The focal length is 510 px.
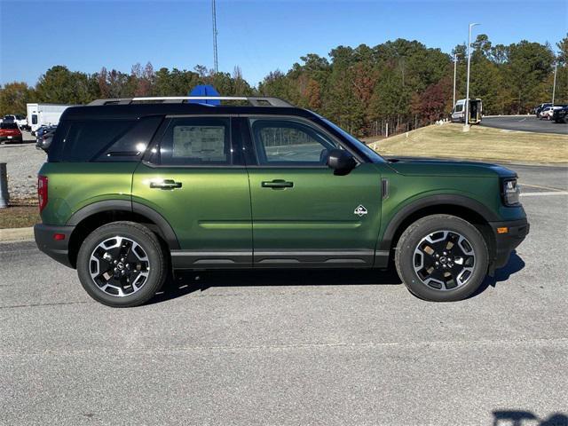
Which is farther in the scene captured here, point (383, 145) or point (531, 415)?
point (383, 145)

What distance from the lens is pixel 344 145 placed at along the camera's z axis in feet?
15.7

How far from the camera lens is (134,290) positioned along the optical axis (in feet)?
15.6

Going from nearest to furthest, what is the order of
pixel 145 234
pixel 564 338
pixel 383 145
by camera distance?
pixel 564 338 < pixel 145 234 < pixel 383 145

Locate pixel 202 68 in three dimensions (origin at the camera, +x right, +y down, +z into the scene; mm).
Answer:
(-11886, -21110, 74750)

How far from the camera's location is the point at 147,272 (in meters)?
4.75

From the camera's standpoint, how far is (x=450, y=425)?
2.82m

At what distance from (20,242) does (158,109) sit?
4.10 m

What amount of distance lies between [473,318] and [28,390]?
11.4ft

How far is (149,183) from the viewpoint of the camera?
15.2 feet

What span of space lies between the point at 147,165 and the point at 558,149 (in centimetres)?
2705

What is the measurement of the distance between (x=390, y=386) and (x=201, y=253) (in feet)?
7.21

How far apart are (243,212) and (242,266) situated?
1.72 ft

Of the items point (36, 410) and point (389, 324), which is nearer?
point (36, 410)

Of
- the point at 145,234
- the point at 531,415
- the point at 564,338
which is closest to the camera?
the point at 531,415

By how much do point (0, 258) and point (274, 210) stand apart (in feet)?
13.7

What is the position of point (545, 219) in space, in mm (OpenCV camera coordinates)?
(4430, 113, 8656)

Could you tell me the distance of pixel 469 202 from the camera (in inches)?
185

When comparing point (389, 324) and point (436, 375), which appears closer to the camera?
point (436, 375)

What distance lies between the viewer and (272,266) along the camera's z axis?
4812mm

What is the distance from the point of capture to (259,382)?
3.34m

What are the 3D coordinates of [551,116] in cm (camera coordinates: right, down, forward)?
(2973, -1070, 5675)

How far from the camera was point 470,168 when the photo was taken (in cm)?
484
